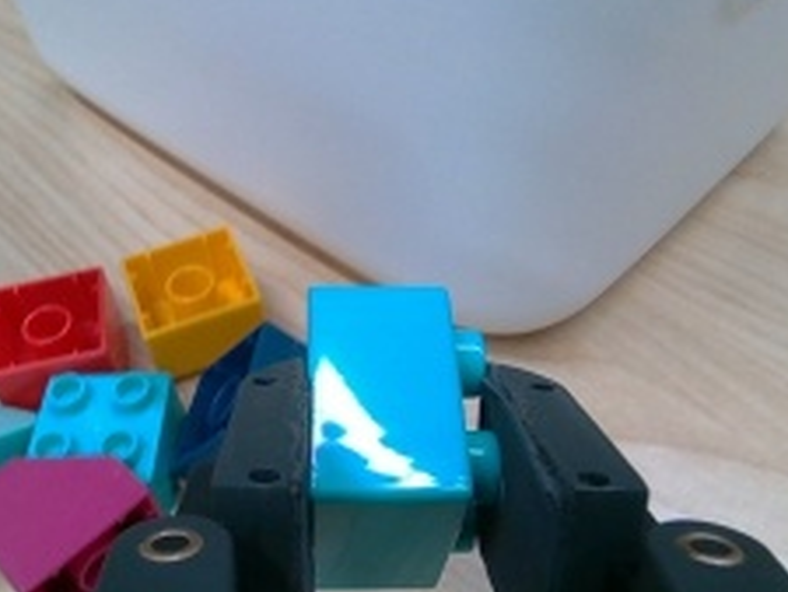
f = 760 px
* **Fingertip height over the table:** 68 mm.
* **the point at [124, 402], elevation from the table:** 24 mm.
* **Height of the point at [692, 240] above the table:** 0 mm.
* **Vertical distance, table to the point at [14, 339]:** 17 mm.
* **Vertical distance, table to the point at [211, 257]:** 18 mm.
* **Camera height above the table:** 165 mm.
